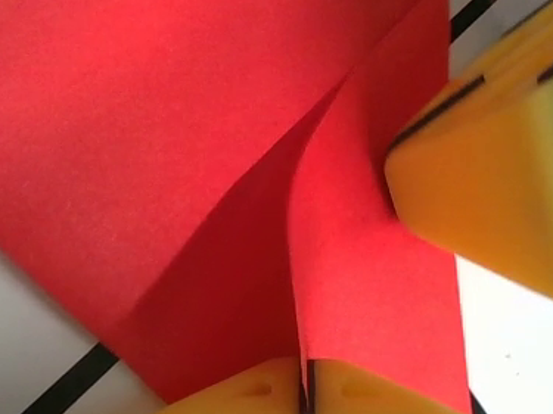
- Report the depth value at the spot at pixel (425, 21). Tell me briefly.
- Around 113 mm.
- From the camera, how far is the paper @ (124, 12)? Tell me briefly.
- About 84 mm from the camera.
- Where along the depth axis is the spot at pixel (263, 246), counting from the camera? Tell me briefly.
- Roughly 93 mm from the viewpoint.
- Now find how far the paper @ (124, 12) is from the spot at pixel (189, 27). Tell me briefly.
- Somewhere around 10 mm.
- Estimate how far from the lens the spot at pixel (90, 190) is. Answer in a sentence.
- Its depth is about 82 mm.
- I'm wondering how far the spot at pixel (394, 240) is from the spot at pixel (425, 21). Tell me briefly.
- About 44 mm.
